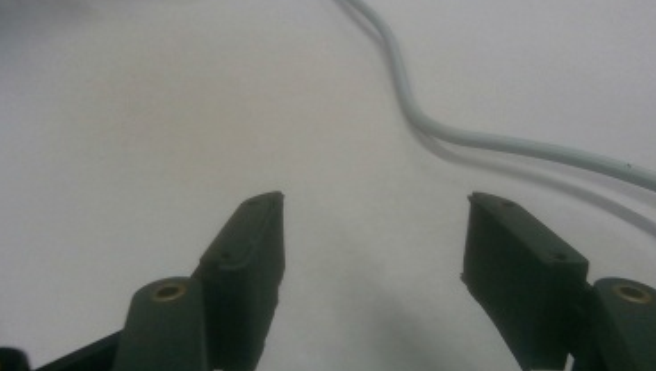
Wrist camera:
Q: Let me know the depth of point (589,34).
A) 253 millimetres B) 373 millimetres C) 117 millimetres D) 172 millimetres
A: A
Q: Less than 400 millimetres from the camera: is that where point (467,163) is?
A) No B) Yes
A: B
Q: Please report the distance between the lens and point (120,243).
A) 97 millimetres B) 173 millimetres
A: B
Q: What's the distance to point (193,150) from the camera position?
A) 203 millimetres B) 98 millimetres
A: A
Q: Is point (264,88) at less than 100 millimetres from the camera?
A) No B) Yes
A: A
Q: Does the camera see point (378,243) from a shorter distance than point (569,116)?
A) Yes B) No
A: A
